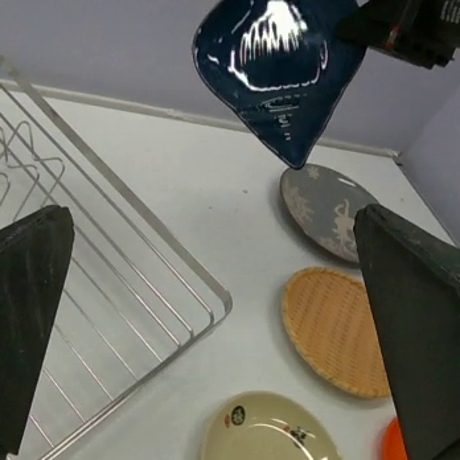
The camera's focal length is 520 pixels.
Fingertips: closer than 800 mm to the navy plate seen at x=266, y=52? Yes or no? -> yes
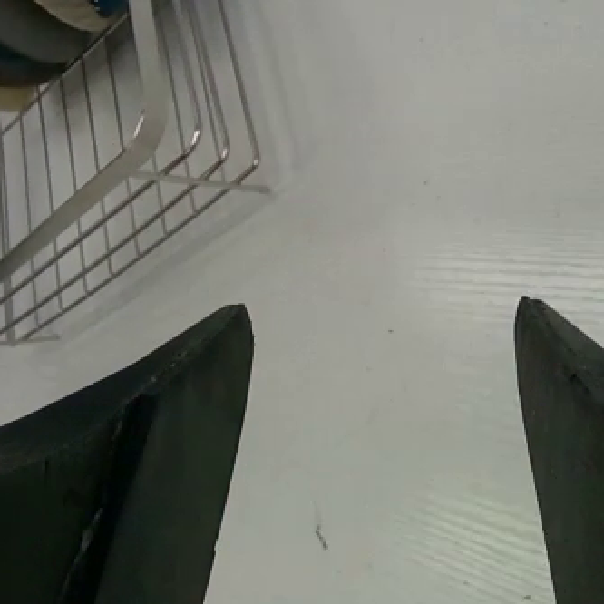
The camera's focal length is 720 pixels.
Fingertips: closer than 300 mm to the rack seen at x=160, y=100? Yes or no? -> yes
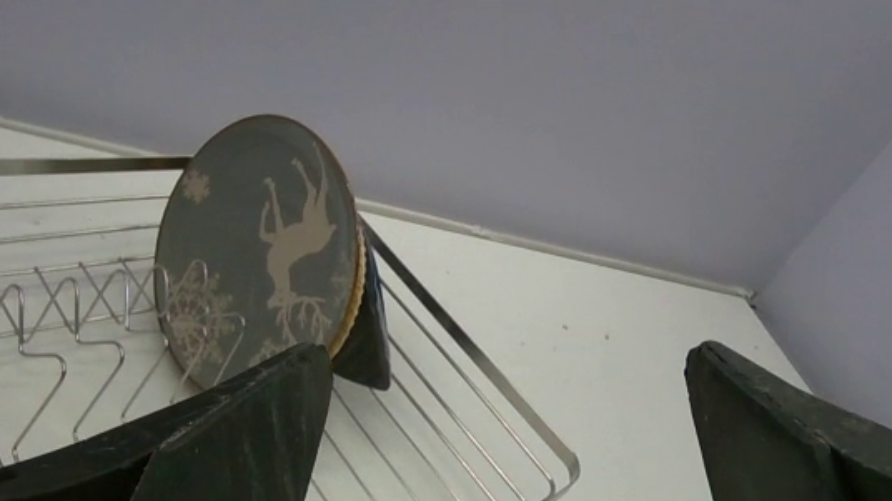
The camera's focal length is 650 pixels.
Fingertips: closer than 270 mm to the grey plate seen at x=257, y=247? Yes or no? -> no
